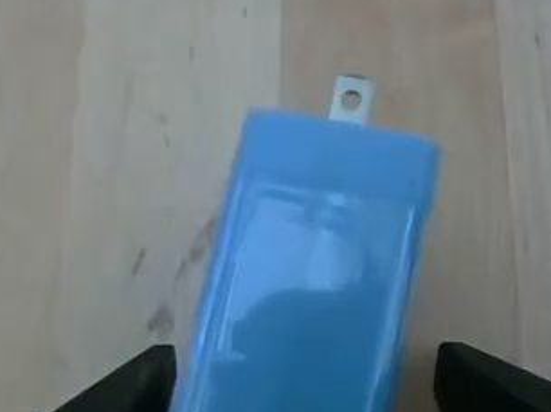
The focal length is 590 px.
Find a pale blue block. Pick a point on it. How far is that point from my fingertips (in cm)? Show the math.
Where the fingertips would meet: pixel (305, 363), depth ≈ 11.0 cm
Pale blue block: pixel (290, 337), depth ≈ 8.1 cm
Forward = object depth − fingertip depth = 8.1 − 11.0 = -2.9 cm
Right of the fingertips ≈ -0.5 cm
Down from the fingertips ≈ -0.8 cm
Distance = √(forward² + right² + down²) = √((-2.9)² + (-0.5)² + (-0.8)²) = 3.0 cm
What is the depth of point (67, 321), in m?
0.12
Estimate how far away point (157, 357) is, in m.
0.10
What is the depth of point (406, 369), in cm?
11.0
